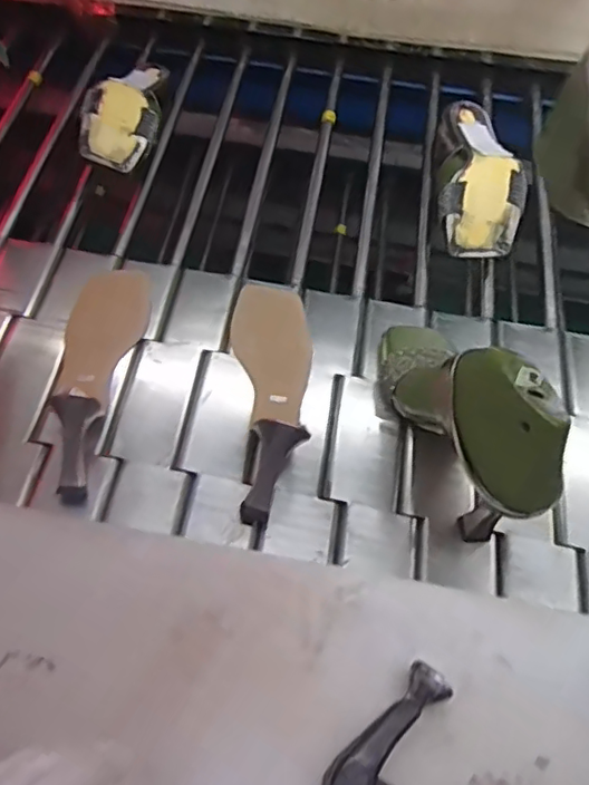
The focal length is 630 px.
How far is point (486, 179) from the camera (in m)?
0.66
